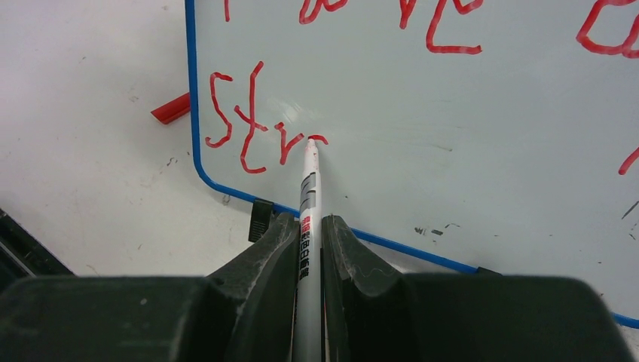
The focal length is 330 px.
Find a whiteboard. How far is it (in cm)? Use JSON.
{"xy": [466, 99], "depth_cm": 15.6}
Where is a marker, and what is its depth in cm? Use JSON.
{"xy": [309, 314], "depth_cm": 10.1}
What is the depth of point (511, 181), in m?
0.165
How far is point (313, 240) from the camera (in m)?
0.126
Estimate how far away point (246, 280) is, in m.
0.074
